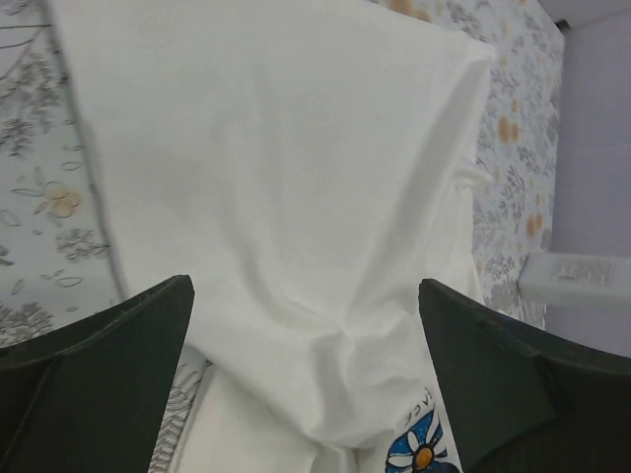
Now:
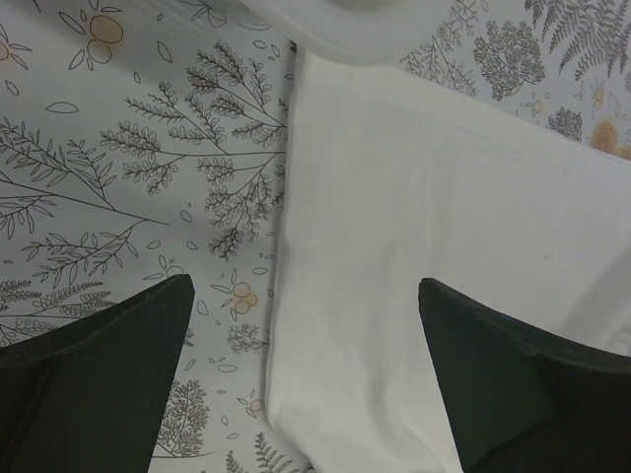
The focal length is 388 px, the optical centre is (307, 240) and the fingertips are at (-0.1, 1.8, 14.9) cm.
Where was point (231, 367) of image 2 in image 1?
[73, 279]
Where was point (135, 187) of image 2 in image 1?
out of view
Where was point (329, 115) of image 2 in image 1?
out of view
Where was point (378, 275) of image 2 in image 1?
[212, 151]
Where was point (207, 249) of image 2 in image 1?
out of view
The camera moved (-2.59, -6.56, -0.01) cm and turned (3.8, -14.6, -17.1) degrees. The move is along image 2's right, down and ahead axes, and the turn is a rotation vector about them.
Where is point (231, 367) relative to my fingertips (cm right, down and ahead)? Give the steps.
In image 1: (73, 279)
Lens distortion: small
Corrected for the turn = (73, 279) rotated by (-3.8, 14.6, 17.1) degrees = (186, 250)
Disparity in y = 250 − 367 = -117 px
Pixels from centre = 250 − 240 = 10 px
Depth = (focal length × move down − pixels from centre × move ahead) / disparity = (388 × (-6.56) − 10 × (-0.01)) / (-117) = (-2545.28 − (-0.1)) / (-117) = -2545.18 / (-117) = 21.8 cm
Right of the camera = (x − centre x) × depth / focal length = (231 − 307) × 21.8 / 388 = -4.3 cm
Down from the camera = (y − centre y) × depth / focal length = (367 − 240) × 21.8 / 388 = 7.1 cm
Offset = (right, down, depth) − fingertips = (-4.3, 7.1, 21.8) − (-0.1, 1.8, 14.9) = (-4.2, 5.3, 6.9) cm
Would the fingertips close on that exact spot? no
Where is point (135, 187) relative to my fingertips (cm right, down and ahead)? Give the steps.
In image 1: out of view, so can't triangulate
Depth by eye ≈ 18.0 cm
Right of the camera = (x − centre x) × depth / focal length = (135 − 307) × 18.0 / 388 = -8.0 cm
Down from the camera = (y − centre y) × depth / focal length = (187 − 240) × 18.0 / 388 = -2.5 cm
Offset = (right, down, depth) − fingertips = (-8.0, -2.5, 18.0) − (-0.1, 1.8, 14.9) = (-7.9, -4.3, 3.1) cm
Would the fingertips close on that exact spot? no
